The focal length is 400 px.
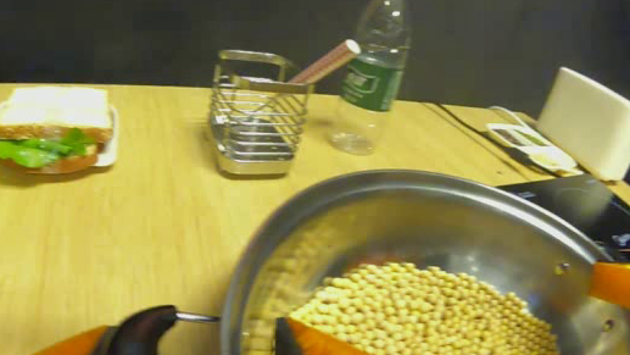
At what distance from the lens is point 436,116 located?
2.237ft

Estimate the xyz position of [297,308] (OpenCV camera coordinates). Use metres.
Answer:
(-0.006, 0.085, 0.216)

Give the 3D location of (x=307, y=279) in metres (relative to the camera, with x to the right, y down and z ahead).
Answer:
(-0.002, 0.068, 0.225)

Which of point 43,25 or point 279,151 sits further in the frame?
point 43,25

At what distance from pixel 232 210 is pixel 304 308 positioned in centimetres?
12.6

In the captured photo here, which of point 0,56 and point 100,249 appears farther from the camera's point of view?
point 0,56

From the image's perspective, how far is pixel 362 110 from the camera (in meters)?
0.441

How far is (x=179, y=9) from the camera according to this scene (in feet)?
1.696

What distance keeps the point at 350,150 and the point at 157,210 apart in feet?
0.833

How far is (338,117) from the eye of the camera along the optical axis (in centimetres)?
46.5

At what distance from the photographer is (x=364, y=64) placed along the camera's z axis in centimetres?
41.7

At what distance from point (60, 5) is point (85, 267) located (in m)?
0.484

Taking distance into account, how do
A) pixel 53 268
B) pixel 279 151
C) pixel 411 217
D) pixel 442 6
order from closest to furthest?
pixel 53 268 < pixel 411 217 < pixel 279 151 < pixel 442 6

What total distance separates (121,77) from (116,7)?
134 mm

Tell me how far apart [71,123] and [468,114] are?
27.96 inches

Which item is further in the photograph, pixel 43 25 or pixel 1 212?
pixel 43 25

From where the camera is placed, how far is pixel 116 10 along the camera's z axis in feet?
1.567

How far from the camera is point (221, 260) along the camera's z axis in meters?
0.258

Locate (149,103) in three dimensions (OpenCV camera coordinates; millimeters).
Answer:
(-205, -106, 446)

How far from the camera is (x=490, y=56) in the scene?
819 millimetres

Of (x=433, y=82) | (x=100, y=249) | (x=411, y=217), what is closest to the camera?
(x=100, y=249)

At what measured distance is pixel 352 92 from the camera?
439 mm

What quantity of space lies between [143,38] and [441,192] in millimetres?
506
